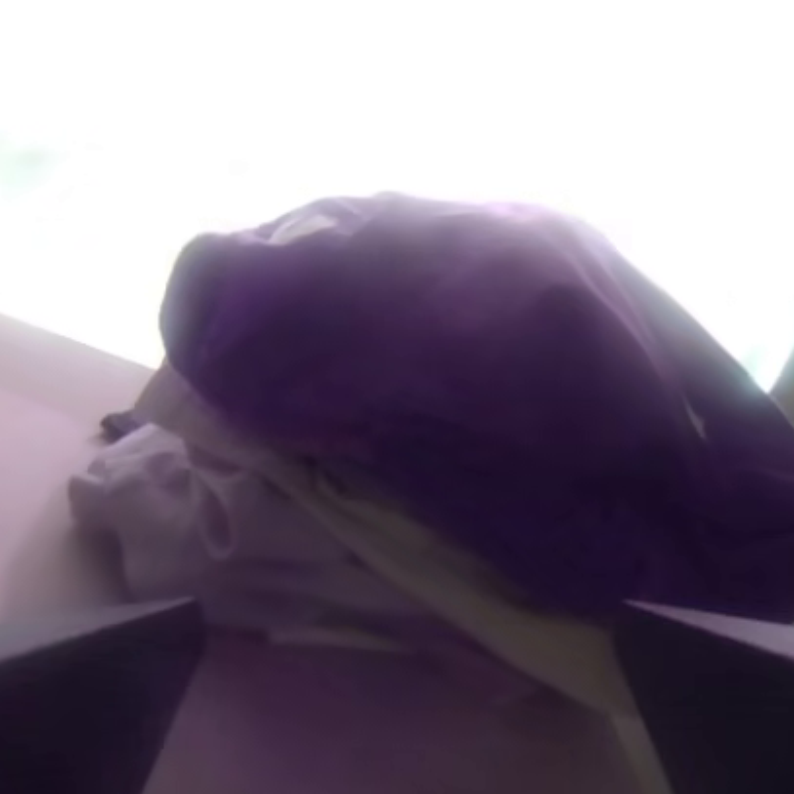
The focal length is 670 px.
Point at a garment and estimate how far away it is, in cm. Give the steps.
Location: (586, 498)
Opposite edges: (437, 535), (610, 246)
Size in the image = √((610 − 437)² + (535 − 246)²) = 337 px
Physical size ≈ 15.6 cm
Distance from the camera = focal length × physical size / size in the image = 670 × 15.6 / 337 = 31.0 cm
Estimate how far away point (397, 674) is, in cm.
32.4
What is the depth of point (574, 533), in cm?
31.0
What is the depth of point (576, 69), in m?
0.59
